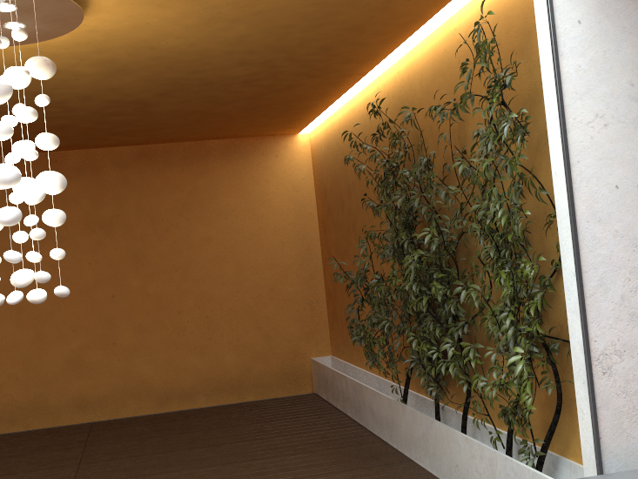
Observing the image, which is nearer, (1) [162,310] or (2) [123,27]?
(2) [123,27]

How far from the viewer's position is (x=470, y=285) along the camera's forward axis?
4.58m

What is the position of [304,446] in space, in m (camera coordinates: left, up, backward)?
(0.13, -1.72, -6.40)

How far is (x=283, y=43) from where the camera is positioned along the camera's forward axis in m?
5.14

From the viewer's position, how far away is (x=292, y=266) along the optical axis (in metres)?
8.90

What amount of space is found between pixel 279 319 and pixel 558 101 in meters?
5.85

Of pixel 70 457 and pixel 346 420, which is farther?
pixel 346 420

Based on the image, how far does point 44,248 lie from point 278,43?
4403 millimetres

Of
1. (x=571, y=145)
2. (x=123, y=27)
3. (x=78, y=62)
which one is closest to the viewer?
(x=571, y=145)

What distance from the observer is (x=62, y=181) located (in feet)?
12.7

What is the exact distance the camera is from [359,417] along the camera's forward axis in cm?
705

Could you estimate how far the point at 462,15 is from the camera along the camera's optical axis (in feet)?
15.8

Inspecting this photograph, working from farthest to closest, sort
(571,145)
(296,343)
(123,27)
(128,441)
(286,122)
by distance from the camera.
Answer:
(296,343) > (286,122) > (128,441) > (123,27) > (571,145)

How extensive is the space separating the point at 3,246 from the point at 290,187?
128 inches

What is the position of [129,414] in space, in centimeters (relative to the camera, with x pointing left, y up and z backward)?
(210, -193, -842)

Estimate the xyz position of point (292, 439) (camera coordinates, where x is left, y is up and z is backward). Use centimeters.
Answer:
(23, -173, -667)

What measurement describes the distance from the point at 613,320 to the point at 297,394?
19.2 feet

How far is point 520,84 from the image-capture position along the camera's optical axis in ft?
13.8

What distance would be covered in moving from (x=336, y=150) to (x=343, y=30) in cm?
295

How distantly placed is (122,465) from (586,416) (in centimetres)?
412

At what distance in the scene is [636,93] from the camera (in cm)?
347

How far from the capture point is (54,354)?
27.1ft
